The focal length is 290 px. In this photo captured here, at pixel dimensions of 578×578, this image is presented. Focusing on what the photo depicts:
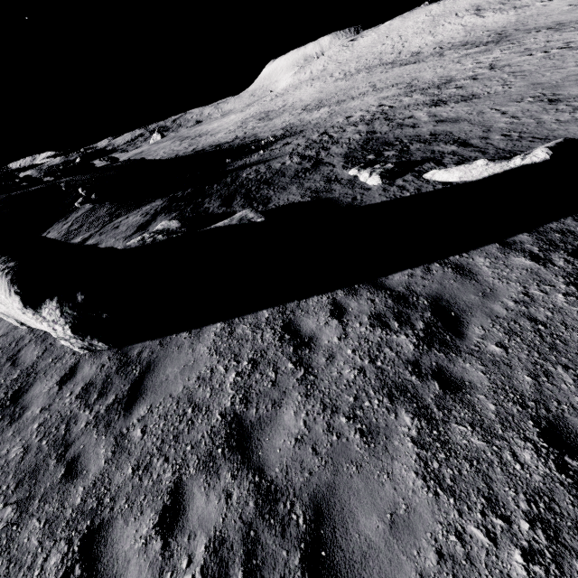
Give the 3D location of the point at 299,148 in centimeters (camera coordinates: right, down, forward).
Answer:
(71, -967, 1989)

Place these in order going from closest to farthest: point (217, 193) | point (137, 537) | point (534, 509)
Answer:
point (534, 509) → point (137, 537) → point (217, 193)

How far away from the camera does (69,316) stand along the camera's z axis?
227 inches

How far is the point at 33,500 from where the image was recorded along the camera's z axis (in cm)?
421

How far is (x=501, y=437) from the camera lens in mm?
3533

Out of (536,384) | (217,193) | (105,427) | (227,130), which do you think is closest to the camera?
(536,384)

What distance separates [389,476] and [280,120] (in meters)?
46.9

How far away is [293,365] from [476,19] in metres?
65.4

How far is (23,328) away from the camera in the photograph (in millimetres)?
8031

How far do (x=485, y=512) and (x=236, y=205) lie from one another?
12438 millimetres

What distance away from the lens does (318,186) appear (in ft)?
40.9

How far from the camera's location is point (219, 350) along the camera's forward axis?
5.75 meters

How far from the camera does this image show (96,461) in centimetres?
449

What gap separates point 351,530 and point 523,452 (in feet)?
7.18

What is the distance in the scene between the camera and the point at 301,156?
1778cm

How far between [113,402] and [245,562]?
11.9 ft

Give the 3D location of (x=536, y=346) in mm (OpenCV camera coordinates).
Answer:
(3736, 864, 4355)

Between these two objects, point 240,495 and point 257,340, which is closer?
point 240,495

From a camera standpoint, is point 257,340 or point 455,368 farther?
point 257,340

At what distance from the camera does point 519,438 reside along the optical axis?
11.4 ft

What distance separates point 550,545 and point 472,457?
2.86 ft

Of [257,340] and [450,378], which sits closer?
[450,378]

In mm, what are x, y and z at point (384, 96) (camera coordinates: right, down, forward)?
(9612, -19453, 29156)
